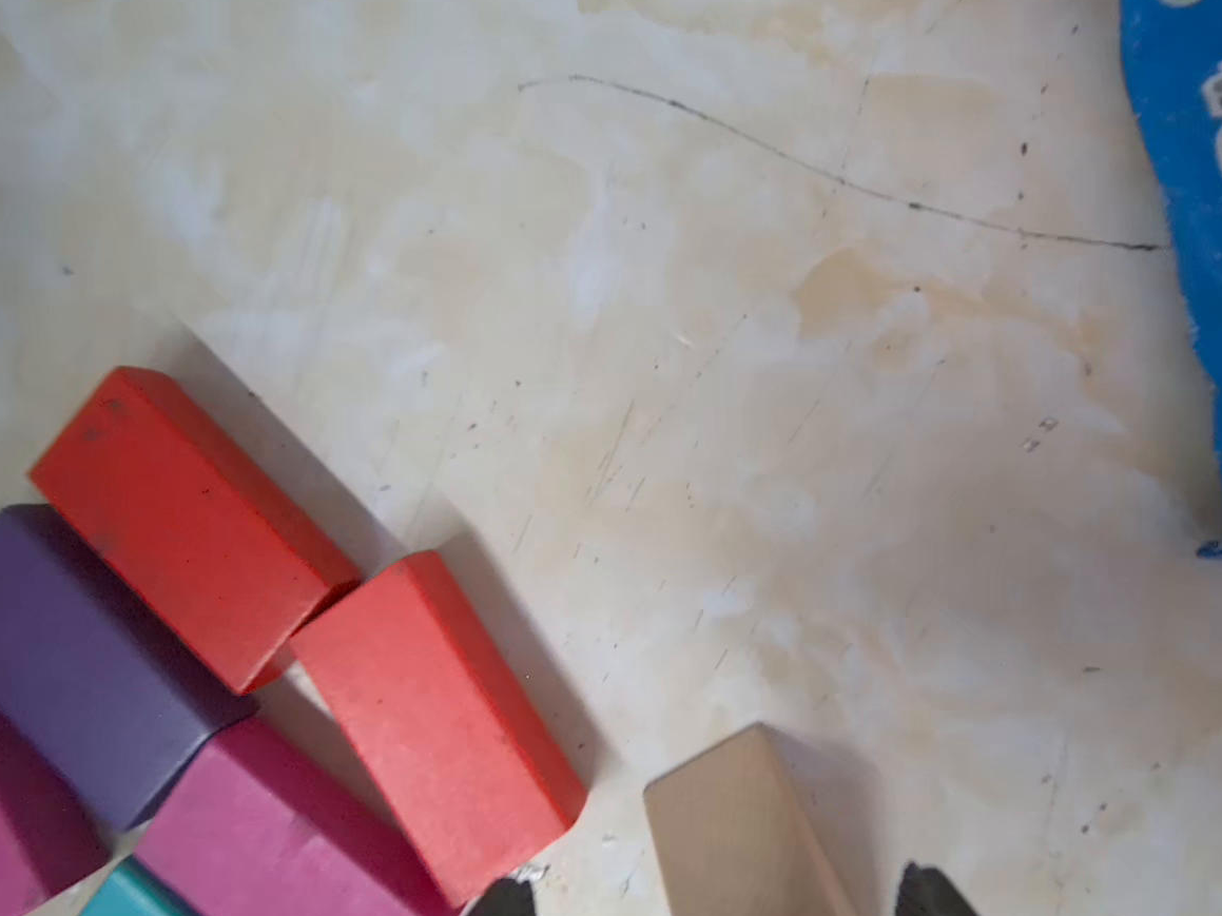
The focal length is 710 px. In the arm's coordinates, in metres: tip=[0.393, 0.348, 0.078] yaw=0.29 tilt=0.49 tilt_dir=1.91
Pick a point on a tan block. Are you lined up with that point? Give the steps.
Tan block: pixel (759, 888)
Spot straight below the gripper: (721, 779)
Gap right in the image ≈ 0.007 m
Gap up in the image ≈ -0.014 m
Image right, in the arm's axes = (cos(yaw), sin(yaw)) = (cos(0.29), sin(0.29)) = (0.958, 0.286)
Image up, in the arm's axes = (-sin(yaw), cos(yaw)) = (-0.286, 0.958)
Move = gap right * image right + gap up * image up = 0.007 * (0.958, 0.286) + (-0.014) * (-0.286, 0.958) = (0.011, -0.011) m
New position = tip + move = (0.393, 0.348) + (0.011, -0.011) = (0.404, 0.337) m
Length of the move = sqrt(0.011^2 + (-0.011)^2) = 0.016 m
Lined up (within 0.02 m)? 0.016 < 0.02, so yes
